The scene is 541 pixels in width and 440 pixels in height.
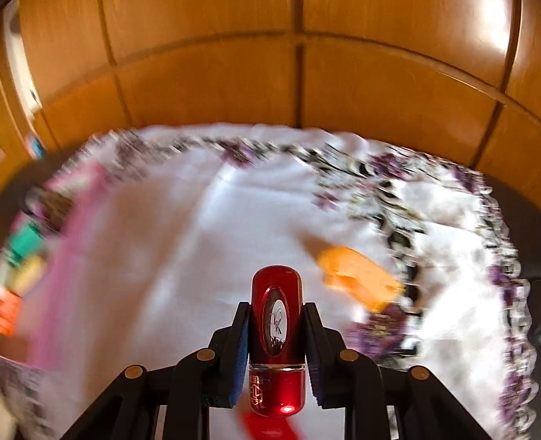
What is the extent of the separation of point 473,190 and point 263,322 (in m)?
0.380

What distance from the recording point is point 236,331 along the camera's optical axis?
0.089 metres

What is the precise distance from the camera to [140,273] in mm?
206

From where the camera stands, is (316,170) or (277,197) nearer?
(277,197)

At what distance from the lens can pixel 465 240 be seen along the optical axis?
21.8 centimetres

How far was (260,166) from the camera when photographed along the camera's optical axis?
0.307m

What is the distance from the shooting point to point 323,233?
0.771 ft

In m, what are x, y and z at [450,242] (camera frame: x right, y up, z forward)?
(0.207, -0.020, 0.218)

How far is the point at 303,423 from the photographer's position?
4.75 inches

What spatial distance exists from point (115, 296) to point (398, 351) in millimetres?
258

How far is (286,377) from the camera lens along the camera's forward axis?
0.282 feet

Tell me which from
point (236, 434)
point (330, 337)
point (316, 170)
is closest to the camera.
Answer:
point (330, 337)

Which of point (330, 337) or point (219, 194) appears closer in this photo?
point (330, 337)

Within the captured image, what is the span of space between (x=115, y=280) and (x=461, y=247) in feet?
1.247

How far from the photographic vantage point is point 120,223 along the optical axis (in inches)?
9.86

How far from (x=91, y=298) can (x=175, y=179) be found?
183 mm

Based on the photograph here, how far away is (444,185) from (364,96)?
197 mm

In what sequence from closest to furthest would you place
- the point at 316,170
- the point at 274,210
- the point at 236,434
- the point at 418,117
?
the point at 236,434 → the point at 274,210 → the point at 316,170 → the point at 418,117

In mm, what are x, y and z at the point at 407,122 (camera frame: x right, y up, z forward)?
(245, 185, 360)

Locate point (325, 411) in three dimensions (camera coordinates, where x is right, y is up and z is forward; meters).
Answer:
(0.038, -0.134, 0.126)

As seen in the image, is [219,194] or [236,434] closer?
[236,434]

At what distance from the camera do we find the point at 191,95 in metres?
0.408

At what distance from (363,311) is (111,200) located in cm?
33.4
